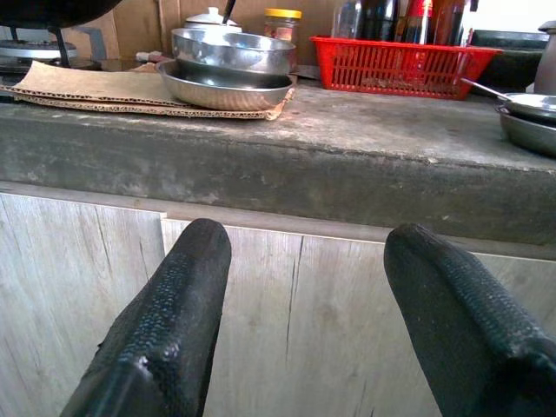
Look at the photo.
The depth of the spot at column 350, row 191 is 327 mm.
The depth of the spot at column 39, row 221 is 398 mm.
The depth of the spot at column 338, row 334 is 408 mm.
The depth of the spot at column 357, row 385 is 445 mm.
The depth of the spot at column 348, row 26 is 587 mm.
